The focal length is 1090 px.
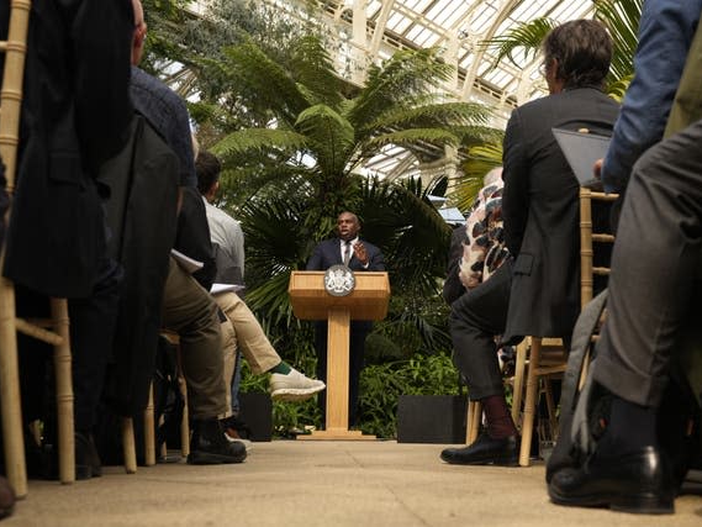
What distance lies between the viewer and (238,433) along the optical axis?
695 cm

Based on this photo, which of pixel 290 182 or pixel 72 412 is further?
pixel 290 182

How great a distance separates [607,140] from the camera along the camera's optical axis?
3128 mm

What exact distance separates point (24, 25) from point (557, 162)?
1911mm

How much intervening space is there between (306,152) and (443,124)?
1865 millimetres

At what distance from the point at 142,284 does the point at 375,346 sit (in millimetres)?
8458

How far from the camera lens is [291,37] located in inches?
681

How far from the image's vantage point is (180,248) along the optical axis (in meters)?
3.65

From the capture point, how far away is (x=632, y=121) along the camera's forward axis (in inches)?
97.4

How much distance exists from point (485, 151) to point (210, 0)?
9.25 meters

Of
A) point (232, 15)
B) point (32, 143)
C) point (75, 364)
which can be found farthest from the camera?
point (232, 15)

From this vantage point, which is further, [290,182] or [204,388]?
[290,182]

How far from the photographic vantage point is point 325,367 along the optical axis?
8784mm

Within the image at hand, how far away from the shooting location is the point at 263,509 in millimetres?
1938

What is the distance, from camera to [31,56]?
2.36 metres

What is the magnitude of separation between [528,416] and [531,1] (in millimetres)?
21074

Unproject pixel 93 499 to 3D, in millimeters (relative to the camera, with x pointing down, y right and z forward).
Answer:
(465, -509, 2155)

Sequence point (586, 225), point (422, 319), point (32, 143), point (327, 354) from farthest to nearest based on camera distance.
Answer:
point (422, 319), point (327, 354), point (586, 225), point (32, 143)

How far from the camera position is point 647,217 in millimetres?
2031

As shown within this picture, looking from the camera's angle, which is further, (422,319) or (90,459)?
(422,319)

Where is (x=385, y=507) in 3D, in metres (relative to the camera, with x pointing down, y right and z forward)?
(0.44, 0.06, 1.97)

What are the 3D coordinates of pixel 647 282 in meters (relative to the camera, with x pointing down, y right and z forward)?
(0.03, 0.55, 2.02)

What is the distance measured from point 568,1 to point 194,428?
23015 mm
